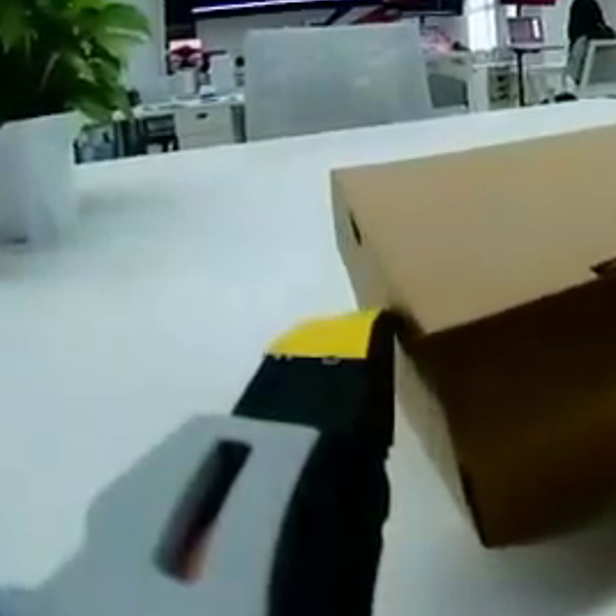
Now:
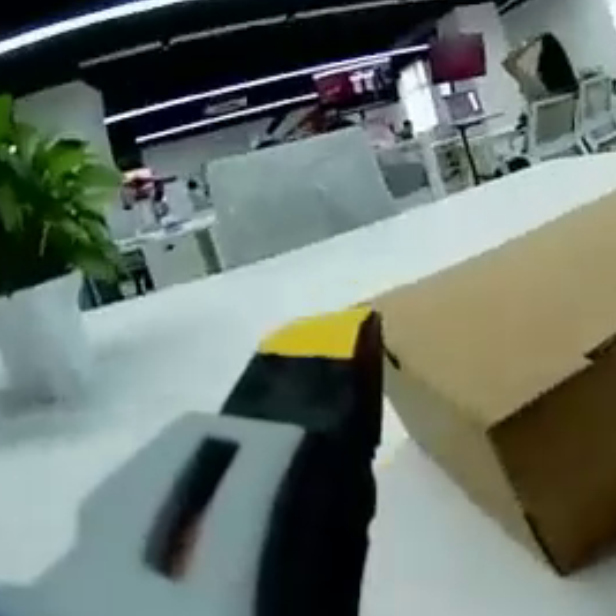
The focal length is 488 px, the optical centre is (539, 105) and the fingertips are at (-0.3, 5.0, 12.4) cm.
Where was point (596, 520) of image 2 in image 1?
[541, 493]
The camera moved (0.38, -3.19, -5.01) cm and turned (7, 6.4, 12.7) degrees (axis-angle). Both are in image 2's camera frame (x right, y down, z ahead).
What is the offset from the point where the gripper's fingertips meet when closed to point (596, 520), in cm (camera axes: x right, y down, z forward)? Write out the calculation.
In image 1: (541, 493)
Lens distortion: too large to triangulate
Depth by eye ≈ 13.4 cm
Right of the camera ≈ 2.2 cm
Down from the camera ≈ 15.7 cm
Offset = (right, down, depth) - fingertips = (2.2, 15.7, 13.4) - (-0.3, 5.0, 12.4) = (2.5, 10.7, 1.0) cm
Between the fingers? no
